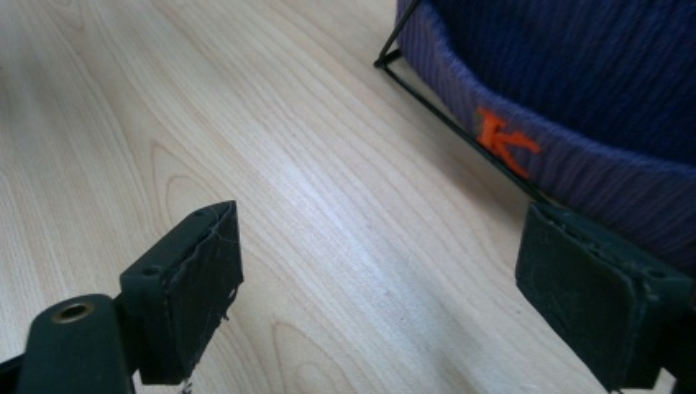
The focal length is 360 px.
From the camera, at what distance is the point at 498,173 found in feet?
0.59

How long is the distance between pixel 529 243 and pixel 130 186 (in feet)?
0.62

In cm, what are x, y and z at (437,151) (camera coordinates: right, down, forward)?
(4.7, -2.3, 18.7)

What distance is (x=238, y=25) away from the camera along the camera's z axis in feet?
0.83

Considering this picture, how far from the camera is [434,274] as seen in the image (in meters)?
0.16

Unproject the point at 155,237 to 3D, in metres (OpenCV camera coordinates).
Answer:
(-0.094, 0.020, 0.173)

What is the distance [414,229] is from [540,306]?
82 mm

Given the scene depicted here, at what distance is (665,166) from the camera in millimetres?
111

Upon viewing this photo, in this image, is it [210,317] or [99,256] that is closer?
[210,317]

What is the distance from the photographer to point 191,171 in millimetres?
192

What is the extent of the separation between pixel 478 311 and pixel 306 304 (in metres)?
0.07

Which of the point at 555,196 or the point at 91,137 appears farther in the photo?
the point at 91,137

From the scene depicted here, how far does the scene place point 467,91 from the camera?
14.7 centimetres

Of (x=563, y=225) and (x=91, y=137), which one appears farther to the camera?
(x=91, y=137)

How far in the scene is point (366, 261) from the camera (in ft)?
0.53

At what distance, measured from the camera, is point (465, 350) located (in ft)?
0.46

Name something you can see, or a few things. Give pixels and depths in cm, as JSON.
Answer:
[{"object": "orange letter", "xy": [506, 140], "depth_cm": 15.1}]

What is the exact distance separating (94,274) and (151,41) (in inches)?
6.68
